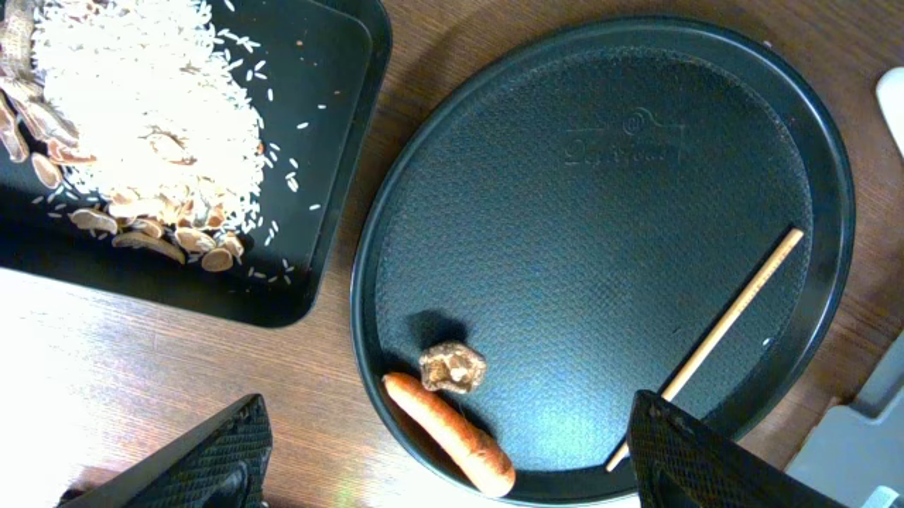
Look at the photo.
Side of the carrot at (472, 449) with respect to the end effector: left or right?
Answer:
It's right for the carrot at (472, 449).
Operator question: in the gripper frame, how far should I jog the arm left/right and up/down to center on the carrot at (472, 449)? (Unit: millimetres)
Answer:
You'd move 14 mm right and 197 mm down.
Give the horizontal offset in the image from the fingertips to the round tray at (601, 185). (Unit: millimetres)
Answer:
Estimate: 99 mm right.
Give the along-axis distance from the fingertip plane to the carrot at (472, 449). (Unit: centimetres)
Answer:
About 16.2 cm, forward only.
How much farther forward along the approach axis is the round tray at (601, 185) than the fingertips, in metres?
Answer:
0.225 m ahead.
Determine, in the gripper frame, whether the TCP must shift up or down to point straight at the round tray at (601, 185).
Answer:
You'd move down.
